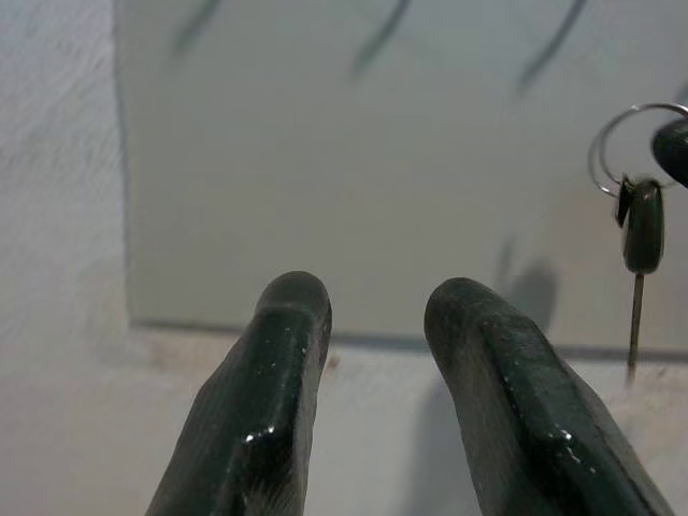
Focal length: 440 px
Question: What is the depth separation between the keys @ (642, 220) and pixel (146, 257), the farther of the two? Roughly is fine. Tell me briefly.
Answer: Something like 4 cm.

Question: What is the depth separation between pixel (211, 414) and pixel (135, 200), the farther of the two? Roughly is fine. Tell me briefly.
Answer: Something like 12 cm.

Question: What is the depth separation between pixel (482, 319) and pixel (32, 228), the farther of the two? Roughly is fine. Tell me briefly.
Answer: Something like 10 cm.

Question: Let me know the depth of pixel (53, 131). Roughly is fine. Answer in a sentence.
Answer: I'd estimate 16 cm.

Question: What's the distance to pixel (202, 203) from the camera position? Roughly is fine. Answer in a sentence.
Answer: That's 18 cm.

